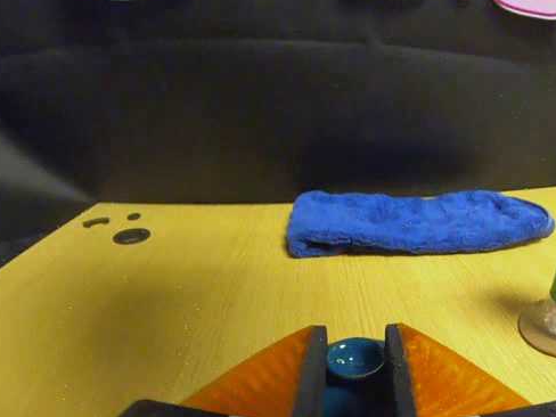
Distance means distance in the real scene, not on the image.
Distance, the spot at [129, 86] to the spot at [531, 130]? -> I get 61.2 centimeters.
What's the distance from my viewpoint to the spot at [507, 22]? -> Approximately 36.2 centimeters.
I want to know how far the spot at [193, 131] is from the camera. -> Maybe 50.9 centimeters.
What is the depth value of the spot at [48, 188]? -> Its depth is about 58.7 centimeters.
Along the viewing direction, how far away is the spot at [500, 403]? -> I'd say 7.8 centimeters.
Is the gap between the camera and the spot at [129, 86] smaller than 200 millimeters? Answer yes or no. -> no
